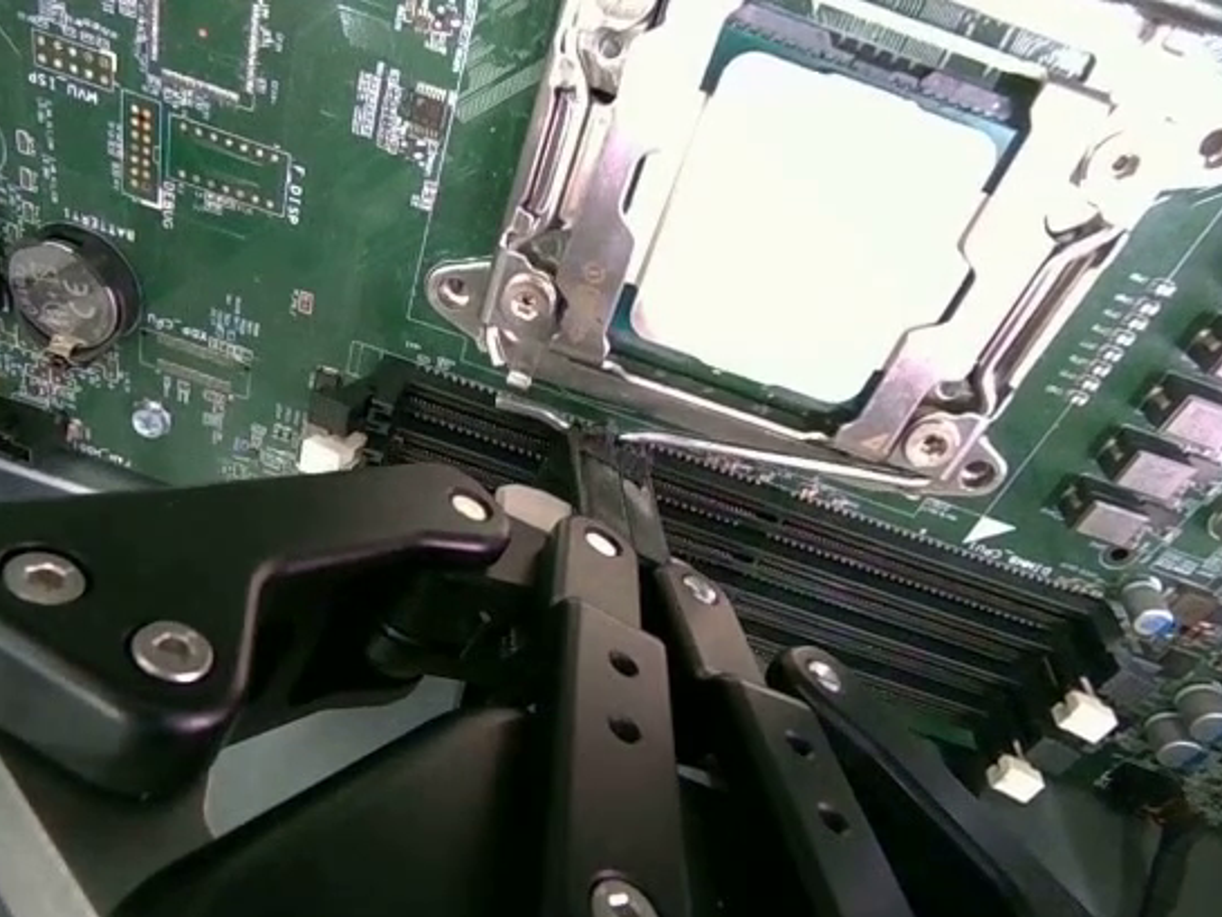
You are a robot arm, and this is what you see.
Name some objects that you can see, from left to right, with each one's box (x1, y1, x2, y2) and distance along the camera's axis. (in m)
- silver processor chip: [632, 54, 998, 404], 0.124 m
- silver cylindrical capacitor: [1119, 576, 1175, 639], 0.154 m
- silver cylindrical capacitor: [1144, 711, 1206, 769], 0.174 m

